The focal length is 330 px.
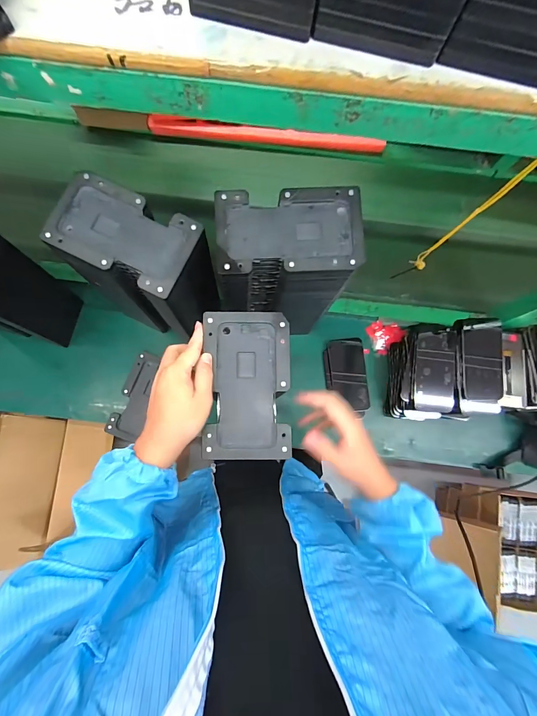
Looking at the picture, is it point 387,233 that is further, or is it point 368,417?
point 387,233

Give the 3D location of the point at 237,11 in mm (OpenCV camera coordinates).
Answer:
(-29, -300, 318)

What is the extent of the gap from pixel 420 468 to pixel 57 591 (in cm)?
146.2

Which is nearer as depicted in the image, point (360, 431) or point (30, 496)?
point (360, 431)

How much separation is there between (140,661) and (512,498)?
1.361m

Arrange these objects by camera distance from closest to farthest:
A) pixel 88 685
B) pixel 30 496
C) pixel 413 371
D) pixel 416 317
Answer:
pixel 88 685 < pixel 413 371 < pixel 416 317 < pixel 30 496

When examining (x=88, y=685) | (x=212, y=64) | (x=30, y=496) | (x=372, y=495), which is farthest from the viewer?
(x=30, y=496)

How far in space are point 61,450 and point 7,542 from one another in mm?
287

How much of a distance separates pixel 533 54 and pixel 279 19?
0.713ft

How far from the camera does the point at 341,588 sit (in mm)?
279

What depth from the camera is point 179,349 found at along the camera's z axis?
0.413 metres

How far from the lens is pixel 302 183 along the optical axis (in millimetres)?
925

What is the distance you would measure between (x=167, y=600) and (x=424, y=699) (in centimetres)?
19.7

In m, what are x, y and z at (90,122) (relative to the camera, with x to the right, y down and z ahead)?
(-0.446, -0.573, 0.841)

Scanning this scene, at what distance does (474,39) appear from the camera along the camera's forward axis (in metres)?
0.311

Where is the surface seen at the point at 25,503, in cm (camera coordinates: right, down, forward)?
(-72.0, 43.2, 87.9)

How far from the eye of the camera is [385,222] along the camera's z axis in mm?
922

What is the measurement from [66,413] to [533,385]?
101.1 centimetres

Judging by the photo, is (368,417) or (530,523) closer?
(368,417)

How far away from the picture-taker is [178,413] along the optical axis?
0.353m

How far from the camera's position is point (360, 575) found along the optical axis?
0.305m

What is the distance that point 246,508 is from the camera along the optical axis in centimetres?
41.6

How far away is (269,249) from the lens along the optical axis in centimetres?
44.3
